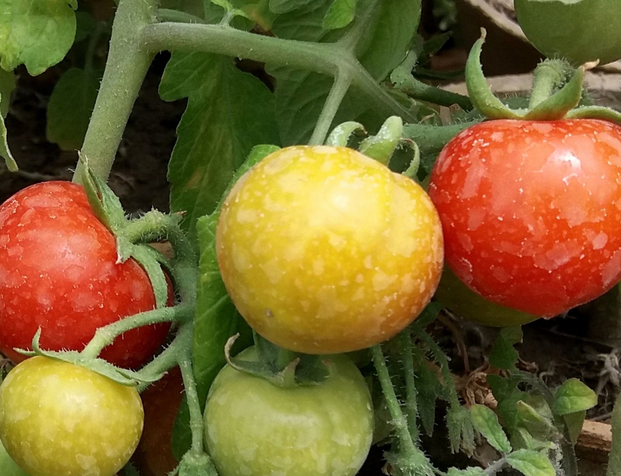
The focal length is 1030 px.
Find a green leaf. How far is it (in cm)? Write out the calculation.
Position in the image: (212, 127)
Opposite edges: (194, 235), (223, 57)
Size in the image = √((223 - 194)² + (235 - 57)²) = 180 px
Physical size ≈ 6.5 cm
Distance = focal length · physical size / size in the image = 1030 · 6.5 / 180 = 37.2 cm
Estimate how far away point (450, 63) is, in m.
0.48
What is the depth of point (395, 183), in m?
0.24
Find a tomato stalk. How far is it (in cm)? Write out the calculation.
Position in the image: (409, 383)
Opposite edges: (404, 332), (414, 440)
Size in the image = √((414 - 404)² + (440 - 332)²) = 108 px
Physical size ≈ 3.0 cm
Distance = focal length · physical size / size in the image = 1030 · 3.0 / 108 = 28.6 cm
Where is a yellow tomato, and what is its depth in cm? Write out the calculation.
Position in the image: (328, 249)
Opposite edges: (218, 227), (440, 270)
Size in the image = √((440 - 218)² + (270 - 227)²) = 226 px
Physical size ≈ 5.2 cm
Distance = focal length · physical size / size in the image = 1030 · 5.2 / 226 = 23.7 cm
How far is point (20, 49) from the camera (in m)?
0.32
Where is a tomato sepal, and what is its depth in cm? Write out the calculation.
Position in the image: (92, 364)
Opposite edges: (15, 349), (158, 380)
Size in the image = √((158 - 15)² + (380 - 349)²) = 146 px
Physical size ≈ 3.8 cm
Distance = focal length · physical size / size in the image = 1030 · 3.8 / 146 = 26.8 cm
